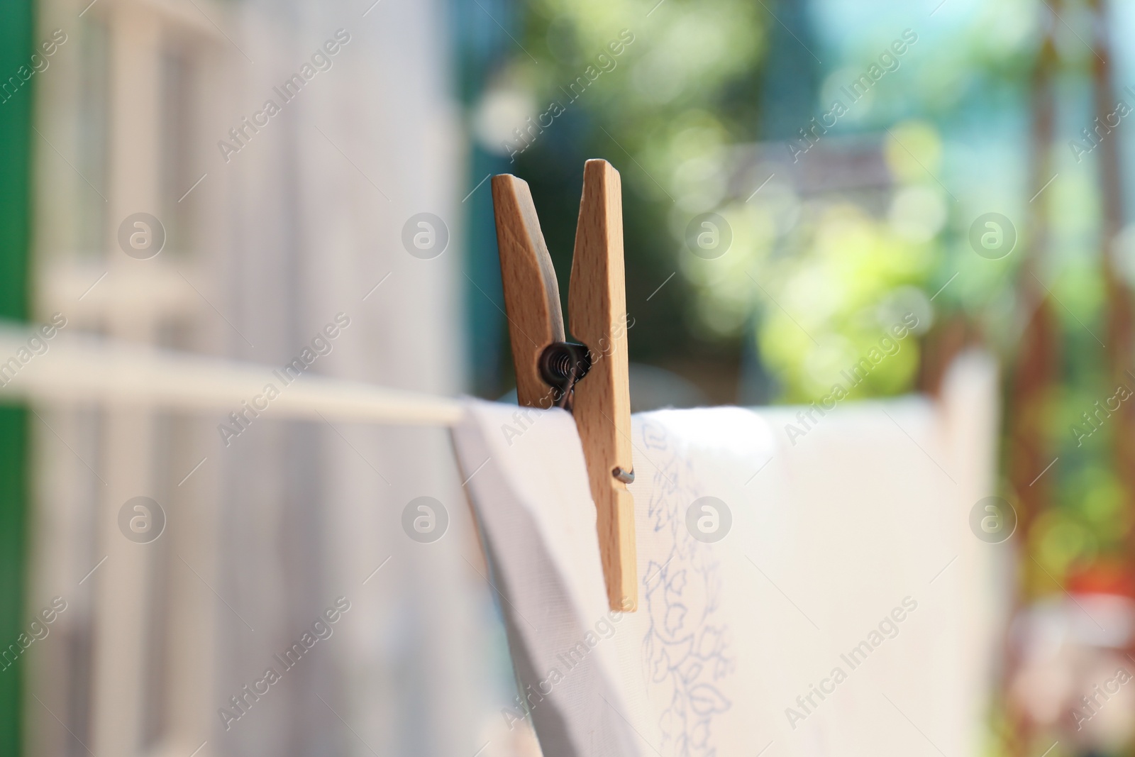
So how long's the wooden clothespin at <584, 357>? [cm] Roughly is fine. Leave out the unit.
7

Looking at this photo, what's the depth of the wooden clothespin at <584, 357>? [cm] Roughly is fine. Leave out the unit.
16

